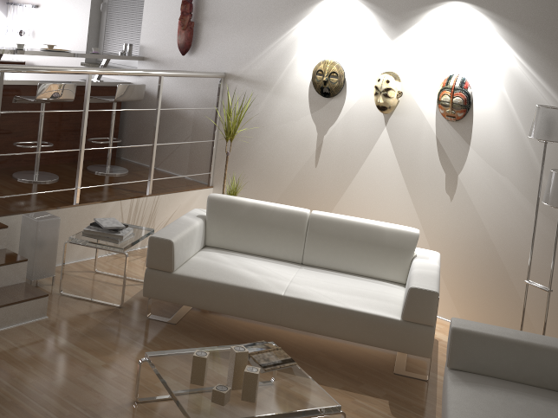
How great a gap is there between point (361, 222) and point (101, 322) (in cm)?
179

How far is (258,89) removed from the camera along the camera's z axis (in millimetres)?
6562

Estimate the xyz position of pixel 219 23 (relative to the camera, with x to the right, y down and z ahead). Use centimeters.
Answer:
(-54, -167, 675)

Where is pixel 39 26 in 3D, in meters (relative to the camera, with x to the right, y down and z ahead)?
(-2.76, -2.07, 8.39)

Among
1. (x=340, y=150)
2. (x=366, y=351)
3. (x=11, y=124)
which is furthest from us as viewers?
(x=11, y=124)

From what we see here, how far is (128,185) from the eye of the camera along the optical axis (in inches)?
260

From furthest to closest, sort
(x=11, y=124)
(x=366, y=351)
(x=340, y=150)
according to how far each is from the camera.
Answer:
(x=11, y=124), (x=340, y=150), (x=366, y=351)

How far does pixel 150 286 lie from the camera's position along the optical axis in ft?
16.0

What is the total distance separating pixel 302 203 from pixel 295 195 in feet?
0.31

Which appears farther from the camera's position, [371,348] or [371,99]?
[371,99]

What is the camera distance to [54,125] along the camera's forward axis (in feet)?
22.9

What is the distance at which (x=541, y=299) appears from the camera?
5.34 m

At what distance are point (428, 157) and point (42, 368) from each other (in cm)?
303

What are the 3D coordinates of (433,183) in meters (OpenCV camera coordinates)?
(1.13, -0.19, 5.69)

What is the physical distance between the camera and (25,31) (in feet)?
28.1

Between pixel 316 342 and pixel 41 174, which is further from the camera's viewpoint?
pixel 41 174

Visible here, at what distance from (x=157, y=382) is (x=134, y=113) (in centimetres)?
384

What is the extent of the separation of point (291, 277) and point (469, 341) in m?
1.33

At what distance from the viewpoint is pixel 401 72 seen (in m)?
5.72

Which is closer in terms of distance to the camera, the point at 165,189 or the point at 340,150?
the point at 340,150

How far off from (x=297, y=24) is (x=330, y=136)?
982 mm

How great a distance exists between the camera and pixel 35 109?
6758mm

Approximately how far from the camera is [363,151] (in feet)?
19.7
